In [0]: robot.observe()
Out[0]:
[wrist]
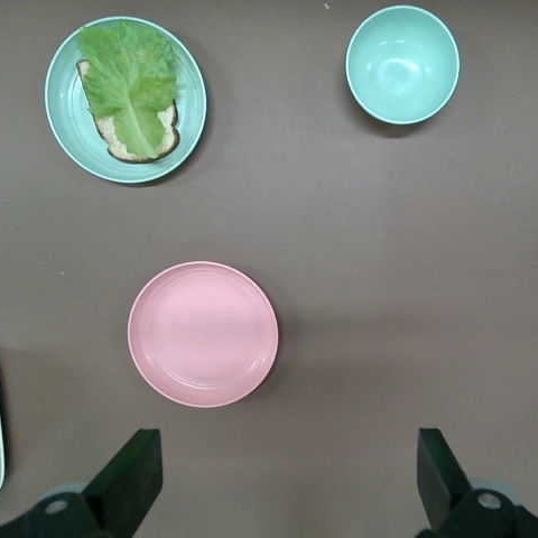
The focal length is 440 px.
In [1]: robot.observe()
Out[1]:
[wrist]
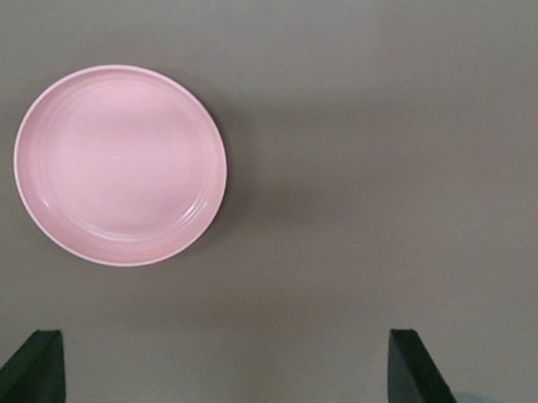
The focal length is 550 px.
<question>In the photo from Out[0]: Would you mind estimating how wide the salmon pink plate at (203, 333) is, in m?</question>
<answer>0.198</answer>
